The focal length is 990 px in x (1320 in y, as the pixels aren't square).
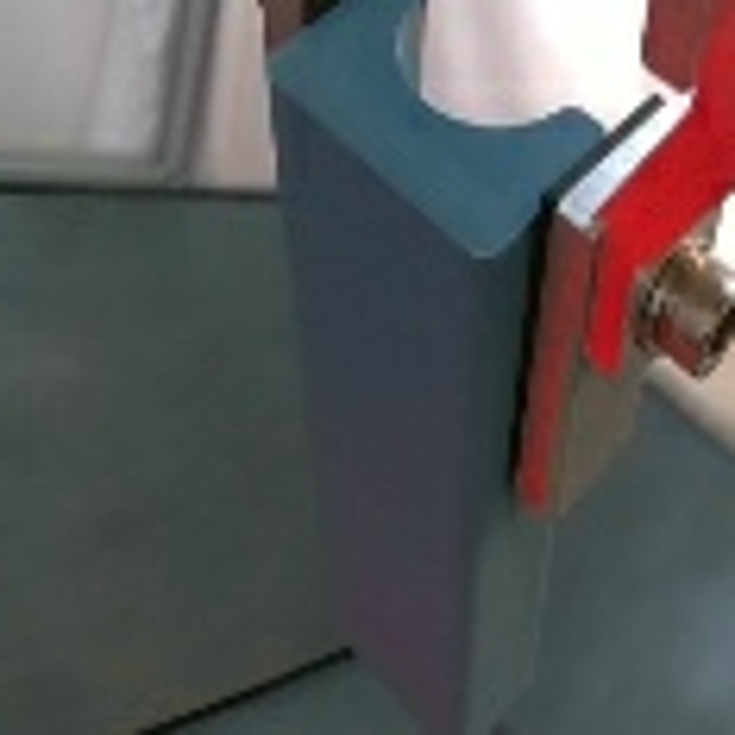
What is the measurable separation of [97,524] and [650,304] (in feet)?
1.37

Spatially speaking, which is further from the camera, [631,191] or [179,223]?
[179,223]

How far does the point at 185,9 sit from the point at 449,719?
38.02 inches

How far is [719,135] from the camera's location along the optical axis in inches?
3.90

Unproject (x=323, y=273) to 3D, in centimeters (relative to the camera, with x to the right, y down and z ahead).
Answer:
(-0.6, -0.9, 13.6)

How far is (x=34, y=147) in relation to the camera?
1.05 metres

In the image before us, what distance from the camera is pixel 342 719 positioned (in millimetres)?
551

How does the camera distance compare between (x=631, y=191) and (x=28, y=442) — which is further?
(x=28, y=442)

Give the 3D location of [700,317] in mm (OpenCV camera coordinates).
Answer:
(36, -4, 107)

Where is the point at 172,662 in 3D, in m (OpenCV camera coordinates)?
(-0.101, 0.115, 0.503)

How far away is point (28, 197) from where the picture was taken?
0.49 m

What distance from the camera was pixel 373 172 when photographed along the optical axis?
0.12m

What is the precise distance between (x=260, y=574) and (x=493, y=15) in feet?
1.45

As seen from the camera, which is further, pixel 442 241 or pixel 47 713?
pixel 47 713

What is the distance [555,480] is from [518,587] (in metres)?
0.03

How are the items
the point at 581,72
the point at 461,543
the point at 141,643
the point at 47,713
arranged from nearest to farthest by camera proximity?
the point at 461,543
the point at 47,713
the point at 141,643
the point at 581,72

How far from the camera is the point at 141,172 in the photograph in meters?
1.10

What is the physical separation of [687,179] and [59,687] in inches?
16.53

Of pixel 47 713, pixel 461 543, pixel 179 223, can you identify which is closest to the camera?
pixel 461 543

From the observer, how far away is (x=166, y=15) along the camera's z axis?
1062mm

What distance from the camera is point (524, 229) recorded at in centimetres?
11.2

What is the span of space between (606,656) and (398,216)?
49.4 cm

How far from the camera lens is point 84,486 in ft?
1.59
